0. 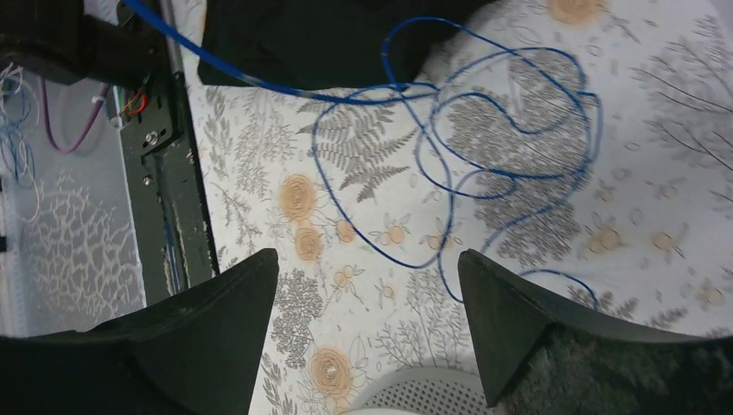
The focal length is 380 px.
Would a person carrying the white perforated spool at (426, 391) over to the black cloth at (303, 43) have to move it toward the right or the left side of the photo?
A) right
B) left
B
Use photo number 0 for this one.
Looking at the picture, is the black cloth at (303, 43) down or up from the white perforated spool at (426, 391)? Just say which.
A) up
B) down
A
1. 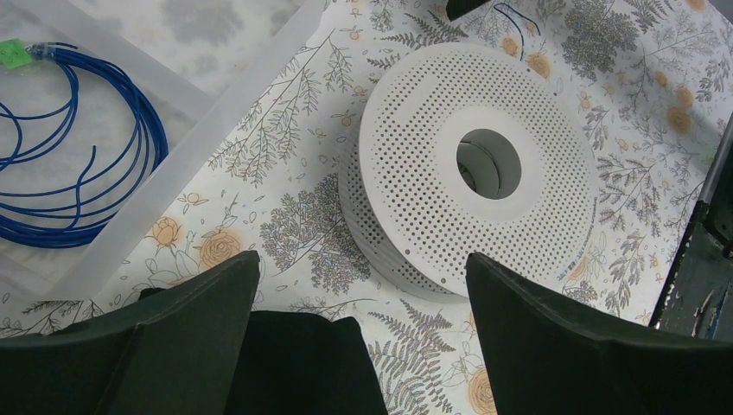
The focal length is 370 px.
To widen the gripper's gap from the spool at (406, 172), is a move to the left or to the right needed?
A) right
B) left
B
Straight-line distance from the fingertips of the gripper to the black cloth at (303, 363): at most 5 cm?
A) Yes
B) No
B
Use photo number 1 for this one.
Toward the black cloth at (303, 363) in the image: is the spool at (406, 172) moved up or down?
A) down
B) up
A
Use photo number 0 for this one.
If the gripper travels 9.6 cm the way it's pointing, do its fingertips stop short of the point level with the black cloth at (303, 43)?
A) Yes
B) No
A
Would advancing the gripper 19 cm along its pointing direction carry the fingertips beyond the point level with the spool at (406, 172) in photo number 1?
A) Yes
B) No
A
